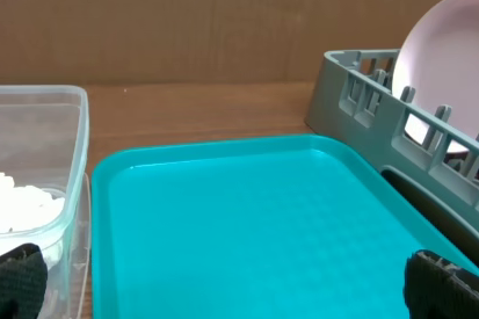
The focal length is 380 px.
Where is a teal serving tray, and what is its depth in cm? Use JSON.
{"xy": [258, 236], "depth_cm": 33.4}
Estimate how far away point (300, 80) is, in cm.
68.6
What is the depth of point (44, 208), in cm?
29.1
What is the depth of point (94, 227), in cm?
31.1
